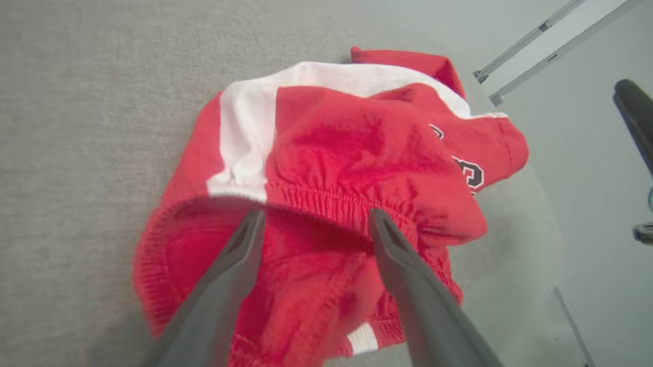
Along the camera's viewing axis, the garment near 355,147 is 131 mm out.
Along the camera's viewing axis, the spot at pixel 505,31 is 967 mm out.
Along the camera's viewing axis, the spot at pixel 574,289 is 807 mm out.
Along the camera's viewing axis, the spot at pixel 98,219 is 104 mm out.
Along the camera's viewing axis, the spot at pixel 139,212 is 114 mm out.
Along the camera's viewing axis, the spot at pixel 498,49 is 1050 mm out.
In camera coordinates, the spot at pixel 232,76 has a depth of 173 mm.
